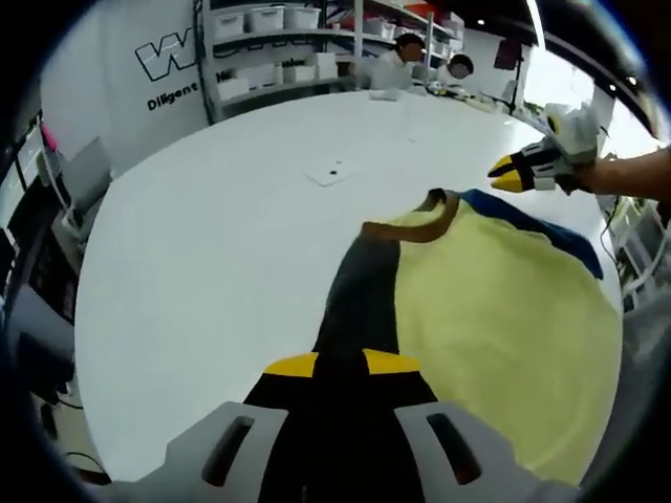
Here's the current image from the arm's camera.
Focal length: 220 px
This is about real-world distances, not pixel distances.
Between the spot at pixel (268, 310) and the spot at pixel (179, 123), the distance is 2391 mm.
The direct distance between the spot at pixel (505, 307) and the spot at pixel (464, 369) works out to 81 mm.
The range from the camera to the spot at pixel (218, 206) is 272 mm.
